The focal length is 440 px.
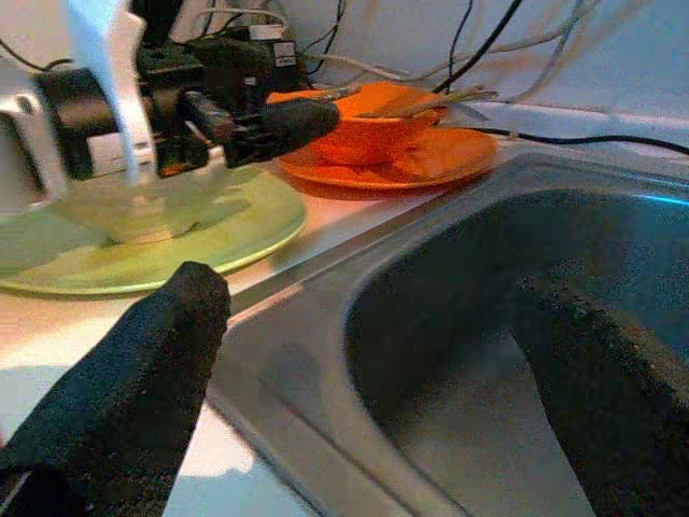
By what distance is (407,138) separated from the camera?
40.6 centimetres

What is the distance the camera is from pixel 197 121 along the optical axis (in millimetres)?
199

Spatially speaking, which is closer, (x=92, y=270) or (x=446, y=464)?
(x=92, y=270)

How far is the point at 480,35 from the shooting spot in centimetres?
48.4

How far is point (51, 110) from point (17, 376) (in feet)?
0.41

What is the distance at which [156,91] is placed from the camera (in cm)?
19.7

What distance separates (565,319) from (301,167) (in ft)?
1.18

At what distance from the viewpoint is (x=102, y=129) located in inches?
7.47

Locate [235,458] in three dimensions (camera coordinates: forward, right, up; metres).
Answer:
(0.159, -0.040, -0.076)

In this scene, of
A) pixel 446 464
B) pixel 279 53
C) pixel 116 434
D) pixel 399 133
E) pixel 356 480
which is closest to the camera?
pixel 116 434

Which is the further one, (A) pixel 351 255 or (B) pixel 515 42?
(B) pixel 515 42

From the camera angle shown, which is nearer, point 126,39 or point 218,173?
point 126,39

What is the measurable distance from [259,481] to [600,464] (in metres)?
0.12

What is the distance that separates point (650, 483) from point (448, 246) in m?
0.27

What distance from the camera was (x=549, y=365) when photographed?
8.6 cm

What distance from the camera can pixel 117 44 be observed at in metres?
0.18

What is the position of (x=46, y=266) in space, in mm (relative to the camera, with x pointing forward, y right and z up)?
(275, -189, -10)

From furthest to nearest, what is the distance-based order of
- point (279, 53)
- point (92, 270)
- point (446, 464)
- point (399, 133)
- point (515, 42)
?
point (279, 53), point (515, 42), point (399, 133), point (446, 464), point (92, 270)

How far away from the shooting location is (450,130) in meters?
0.47

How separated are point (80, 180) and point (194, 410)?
166 mm

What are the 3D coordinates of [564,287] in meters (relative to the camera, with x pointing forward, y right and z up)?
(0.086, 0.045, -0.007)

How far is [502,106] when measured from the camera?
0.51m

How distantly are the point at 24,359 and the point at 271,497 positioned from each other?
0.15 meters
